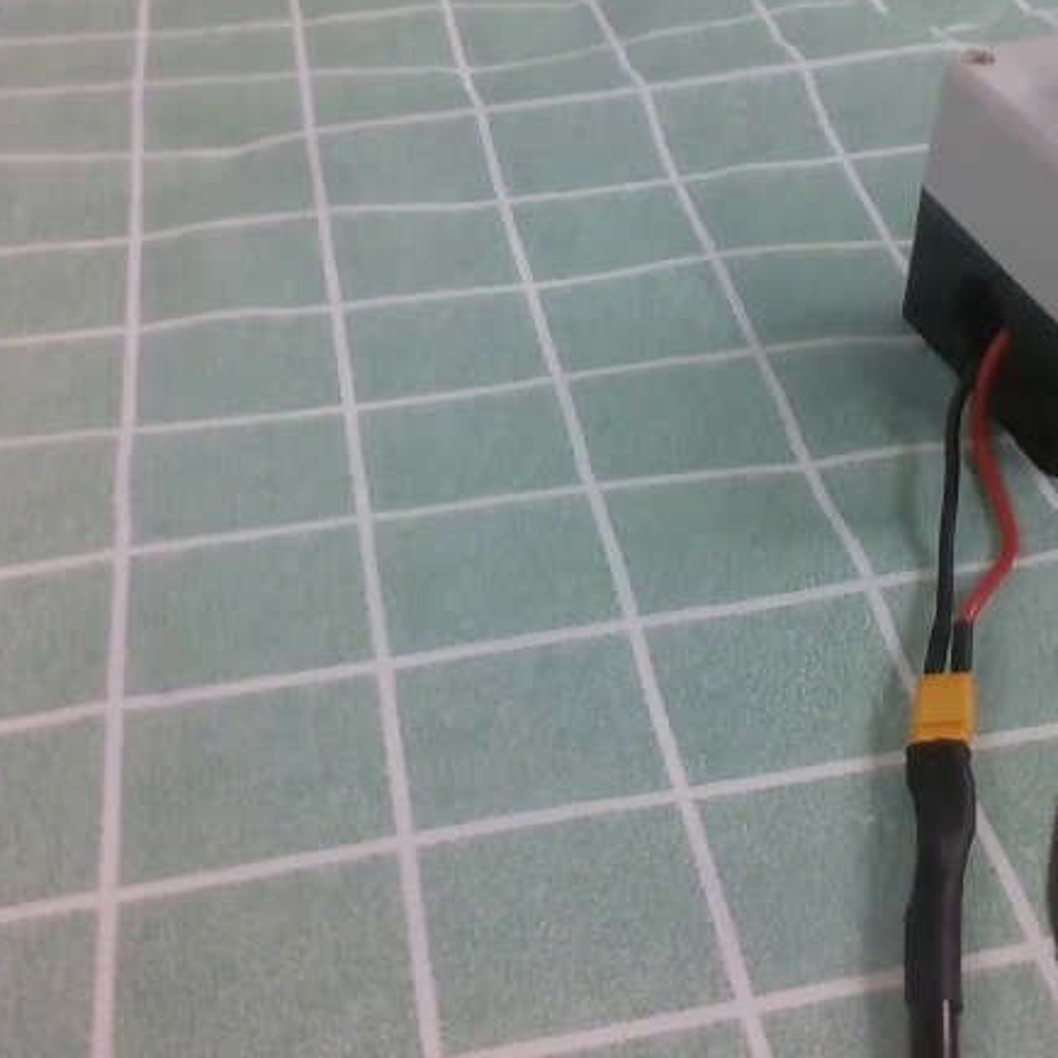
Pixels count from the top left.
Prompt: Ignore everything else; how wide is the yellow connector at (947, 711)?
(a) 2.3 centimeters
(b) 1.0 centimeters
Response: (b)

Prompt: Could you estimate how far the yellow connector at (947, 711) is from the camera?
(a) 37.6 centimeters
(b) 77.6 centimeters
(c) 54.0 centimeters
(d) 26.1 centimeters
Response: (d)

